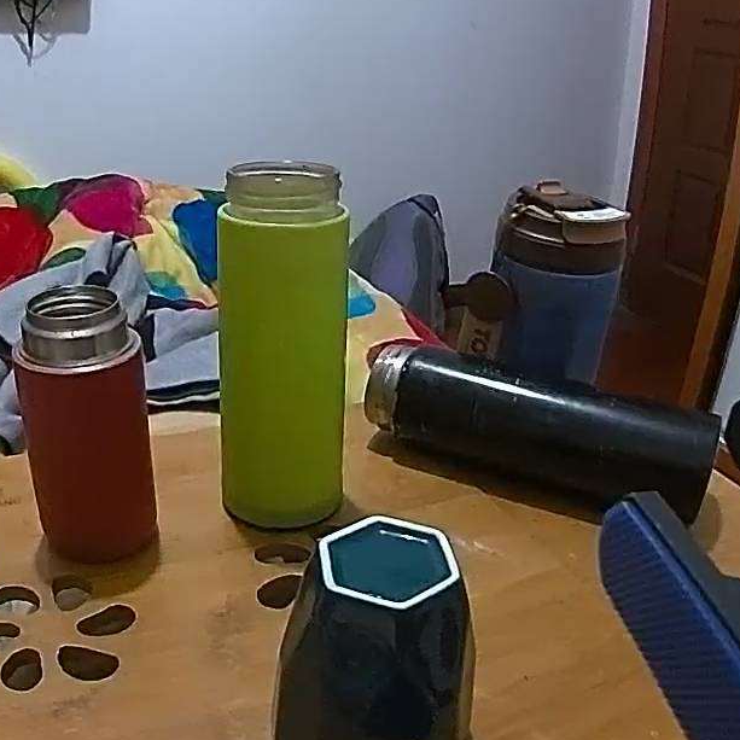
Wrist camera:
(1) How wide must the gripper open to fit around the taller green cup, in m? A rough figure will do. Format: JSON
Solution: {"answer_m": 0.06}
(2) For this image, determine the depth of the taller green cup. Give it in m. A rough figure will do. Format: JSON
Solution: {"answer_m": 0.33}
